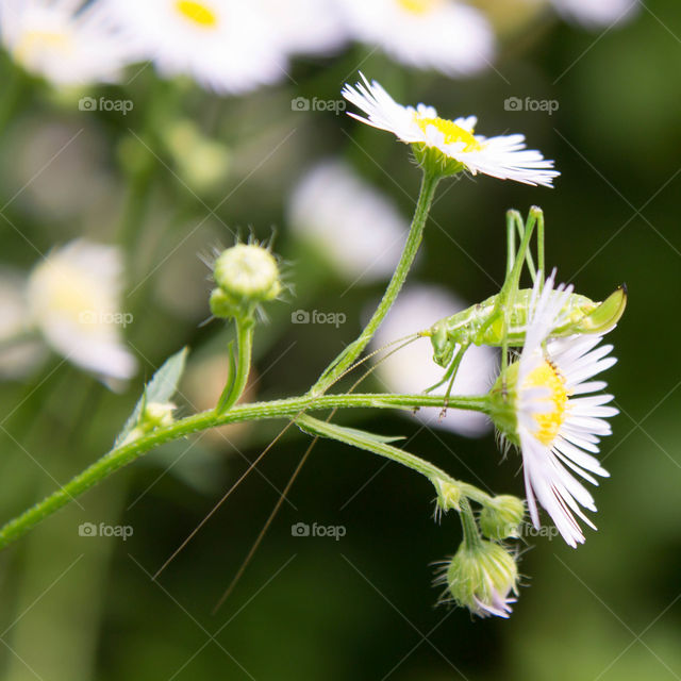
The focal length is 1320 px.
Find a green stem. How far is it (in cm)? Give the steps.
Location: (389, 292)
Opposite edges: (317, 396), (438, 177)
Span in pixels = √((438 - 317)² + (396 - 177)²) = 250 px
Real span ≈ 1.6 cm
Distance = focal length × real span / span in pixels = 1320 × 1.6 / 250 = 8.4 cm
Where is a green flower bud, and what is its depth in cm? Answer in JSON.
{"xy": [483, 578], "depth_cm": 9.1}
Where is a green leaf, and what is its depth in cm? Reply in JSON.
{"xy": [156, 391], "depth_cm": 8.4}
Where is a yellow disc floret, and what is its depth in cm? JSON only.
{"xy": [553, 399], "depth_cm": 8.7}
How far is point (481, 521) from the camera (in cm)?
8.9
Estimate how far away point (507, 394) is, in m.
0.085
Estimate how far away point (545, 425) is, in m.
0.086
